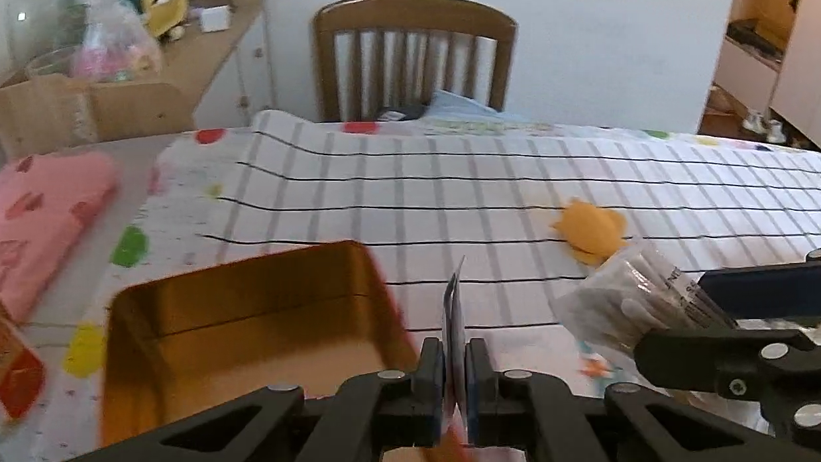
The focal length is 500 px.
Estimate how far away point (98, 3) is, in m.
0.465
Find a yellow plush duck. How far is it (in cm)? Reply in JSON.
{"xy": [595, 231], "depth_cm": 41.9}
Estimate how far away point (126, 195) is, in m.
0.452
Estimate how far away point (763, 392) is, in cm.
10.1
